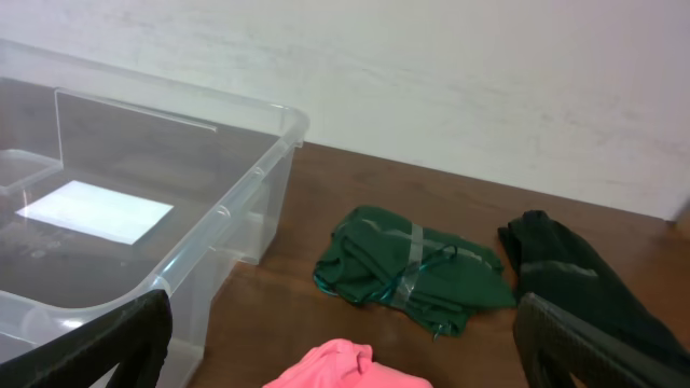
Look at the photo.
Operator: Is the claim 'the container at (x=183, y=146) is not on the right side of the photo' correct?
Robot: Yes
Operator: If the image were rotated by two quarter turns, would the container at (x=183, y=146) sit on the left or right?
Robot: Right
